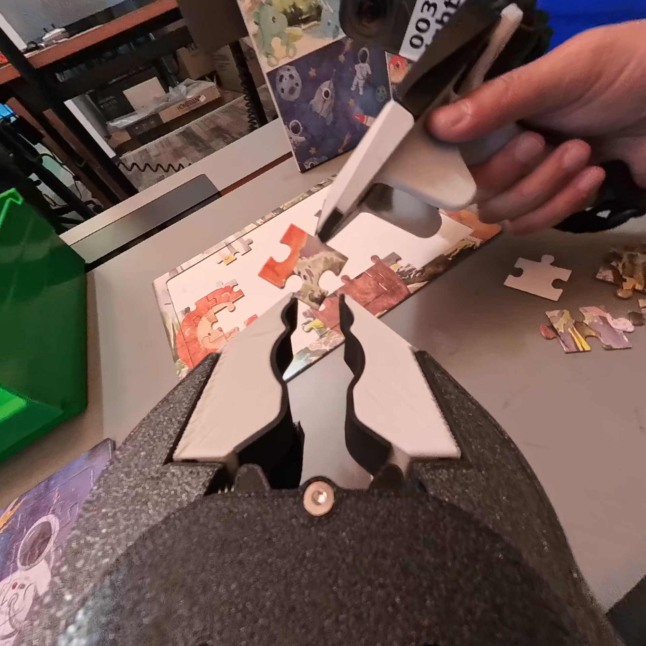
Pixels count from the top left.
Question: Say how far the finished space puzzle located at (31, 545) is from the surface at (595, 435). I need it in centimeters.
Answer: 34.8 centimeters.

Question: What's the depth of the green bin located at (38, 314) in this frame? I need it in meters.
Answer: 0.243 meters.

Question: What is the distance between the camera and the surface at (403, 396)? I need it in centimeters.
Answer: 7.8 centimeters.

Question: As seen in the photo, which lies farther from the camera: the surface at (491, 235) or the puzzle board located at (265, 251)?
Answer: The puzzle board located at (265, 251).

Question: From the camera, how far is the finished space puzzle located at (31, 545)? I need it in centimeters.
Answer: 17.9 centimeters.

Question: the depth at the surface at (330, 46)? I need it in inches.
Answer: 12.3 inches.

